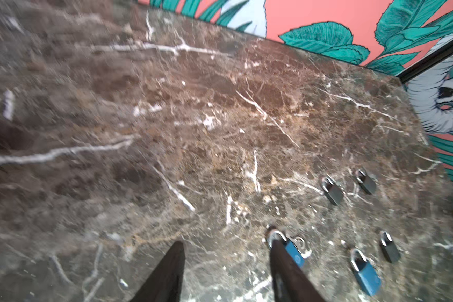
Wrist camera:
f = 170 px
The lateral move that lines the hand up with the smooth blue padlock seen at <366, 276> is 23.9 cm to the right.
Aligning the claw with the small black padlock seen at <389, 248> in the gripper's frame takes 31.5 cm to the right and 21.7 cm down.
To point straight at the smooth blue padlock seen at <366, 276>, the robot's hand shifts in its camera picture down.
